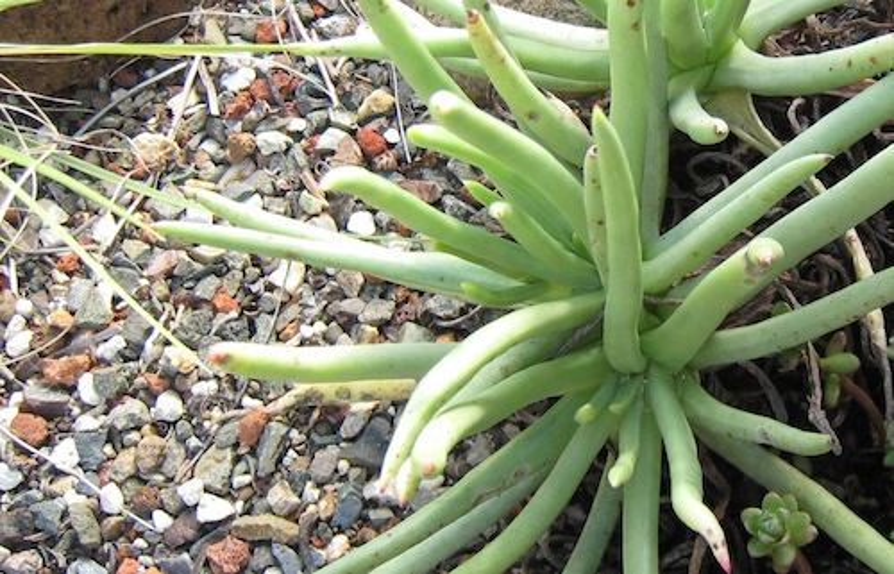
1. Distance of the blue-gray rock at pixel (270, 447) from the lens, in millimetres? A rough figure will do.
Approx. 725 mm.
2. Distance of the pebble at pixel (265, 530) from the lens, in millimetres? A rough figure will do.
Approx. 709 mm.
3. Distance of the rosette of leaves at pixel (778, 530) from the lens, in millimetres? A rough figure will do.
Approx. 595 mm.
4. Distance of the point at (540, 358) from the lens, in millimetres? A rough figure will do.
Approx. 619 mm.
